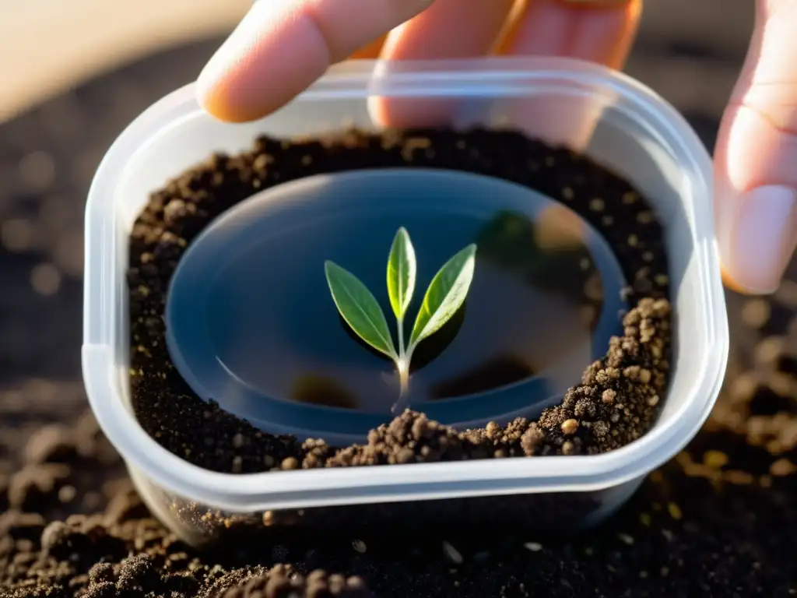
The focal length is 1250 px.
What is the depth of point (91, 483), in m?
0.286
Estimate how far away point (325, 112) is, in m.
0.271
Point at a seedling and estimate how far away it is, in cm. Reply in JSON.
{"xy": [400, 301], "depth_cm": 23.7}
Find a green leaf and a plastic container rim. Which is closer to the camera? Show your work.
Green leaf: pixel (444, 295), depth ~ 23.8 cm
Plastic container rim: pixel (417, 474), depth ~ 21.3 cm
Comparison: 21.3 < 23.8
Closer: plastic container rim
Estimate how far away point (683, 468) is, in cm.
27.7
